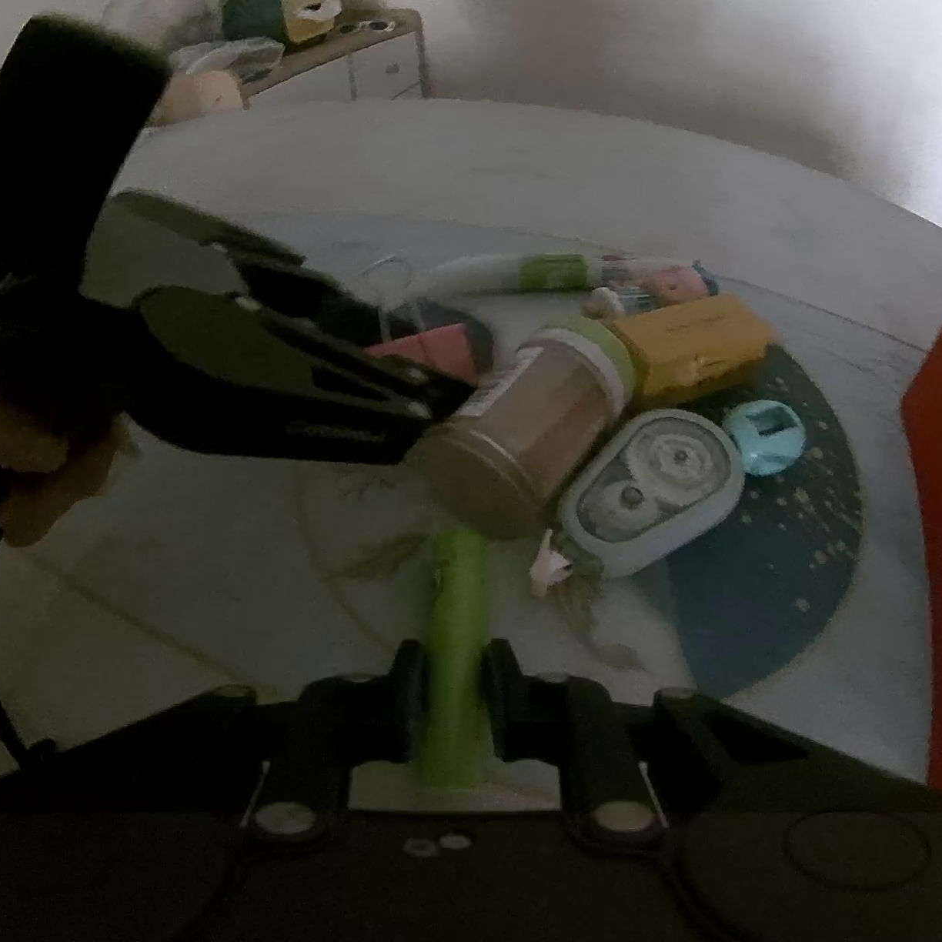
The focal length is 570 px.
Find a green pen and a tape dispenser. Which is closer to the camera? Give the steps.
Green pen: pixel (458, 633), depth ~ 13.7 cm
Tape dispenser: pixel (654, 487), depth ~ 19.0 cm
Compare the depths: 13.7 < 19.0
Closer: green pen
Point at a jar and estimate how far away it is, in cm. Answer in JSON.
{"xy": [531, 433], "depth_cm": 17.5}
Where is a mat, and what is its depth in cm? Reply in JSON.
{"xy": [777, 579], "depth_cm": 18.2}
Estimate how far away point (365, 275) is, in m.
0.30
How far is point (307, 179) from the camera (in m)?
0.39
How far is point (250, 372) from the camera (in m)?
0.12
